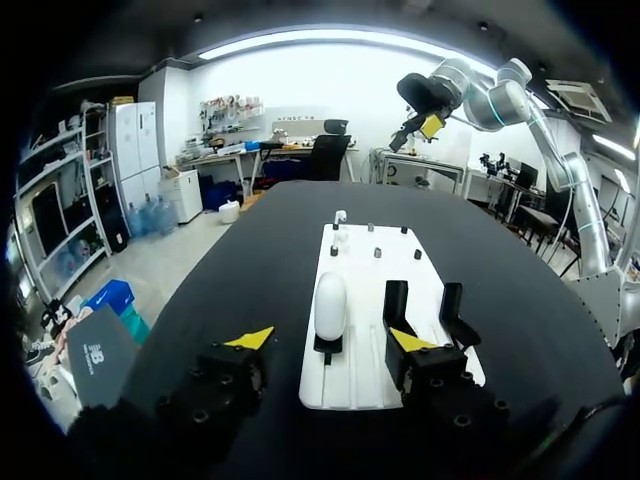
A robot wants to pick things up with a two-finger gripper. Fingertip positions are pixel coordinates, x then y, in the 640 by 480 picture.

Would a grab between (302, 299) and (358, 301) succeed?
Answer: Yes

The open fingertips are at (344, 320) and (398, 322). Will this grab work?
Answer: No

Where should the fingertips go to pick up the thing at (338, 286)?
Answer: [[301, 319], [357, 321]]

